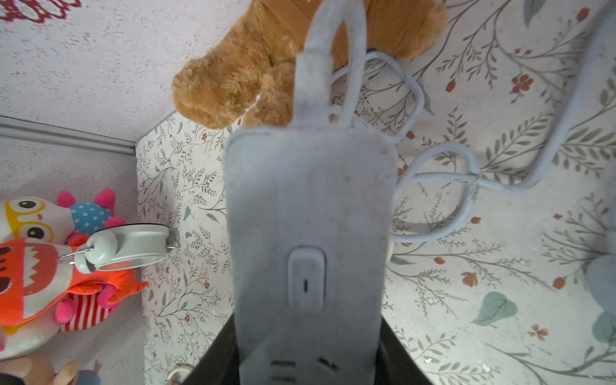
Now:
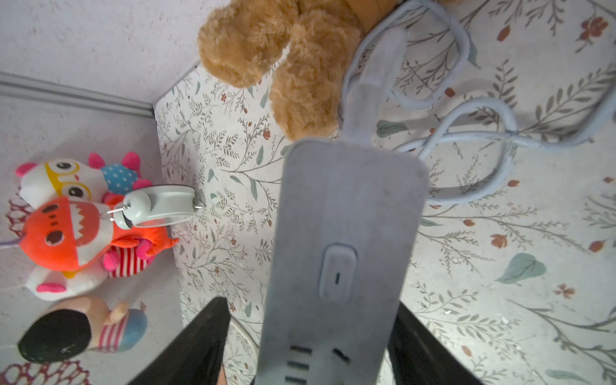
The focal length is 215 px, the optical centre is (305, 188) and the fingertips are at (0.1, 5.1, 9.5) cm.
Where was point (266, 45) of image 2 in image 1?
[239, 91]
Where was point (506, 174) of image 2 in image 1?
[468, 211]
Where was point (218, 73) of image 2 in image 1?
[190, 116]
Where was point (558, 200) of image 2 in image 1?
[518, 236]
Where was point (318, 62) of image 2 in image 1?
[284, 108]
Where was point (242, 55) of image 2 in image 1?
[215, 99]
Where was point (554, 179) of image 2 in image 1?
[511, 216]
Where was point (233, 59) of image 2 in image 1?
[205, 104]
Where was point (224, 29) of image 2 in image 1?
[197, 77]
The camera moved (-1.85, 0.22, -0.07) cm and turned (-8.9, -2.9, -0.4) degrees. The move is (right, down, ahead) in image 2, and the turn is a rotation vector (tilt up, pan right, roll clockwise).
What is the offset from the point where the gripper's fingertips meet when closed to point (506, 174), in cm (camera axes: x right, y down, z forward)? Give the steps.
Match in image 1: (468, 211)
Lens distortion: small
Corrected for the turn = (468, 211) rotated by (8.9, 2.9, 0.4) degrees = (485, 179)
Shift in x = 485 − 506 = -21 px
Pixels from centre = 485 − 305 = 180 px
Depth = (focal length × move right − pixels from centre × move ahead) ÷ shift = (215 × (-1.85) − 180 × (-0.07)) ÷ (-21) = (-397.75 − (-12.6)) ÷ (-21) = -385.15 ÷ (-21) = 18.3 cm
Right of the camera = (x − centre x) × depth ÷ focal length = (506 − 305) × 18.3 ÷ 215 = 17.1 cm
Down from the camera = (y − centre y) × depth ÷ focal length = (174 − 188) × 18.3 ÷ 215 = -1.2 cm
Offset = (right, down, depth) − fingertips = (17.1, -1.2, 18.3) − (0.1, 5.1, 9.5) = (17.0, -6.3, 8.8) cm
Between the fingers? no
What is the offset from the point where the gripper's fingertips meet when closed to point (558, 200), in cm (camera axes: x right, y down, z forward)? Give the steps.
Match in image 1: (518, 236)
Lens distortion: small
Corrected for the turn = (518, 236) rotated by (8.9, 2.9, 0.4) degrees = (535, 205)
Shift in x = 535 − 558 = -23 px
Pixels from centre = 535 − 305 = 230 px
Depth = (focal length × move right − pixels from centre × move ahead) ÷ shift = (215 × (-1.85) − 230 × (-0.07)) ÷ (-23) = (-397.75 − (-16.1)) ÷ (-23) = -381.65 ÷ (-23) = 16.6 cm
Right of the camera = (x − centre x) × depth ÷ focal length = (558 − 305) × 16.6 ÷ 215 = 19.5 cm
Down from the camera = (y − centre y) × depth ÷ focal length = (200 − 188) × 16.6 ÷ 215 = 0.9 cm
Offset = (right, down, depth) − fingertips = (19.5, 0.9, 16.6) − (0.1, 5.1, 9.5) = (19.4, -4.2, 7.1) cm
Between the fingers? no
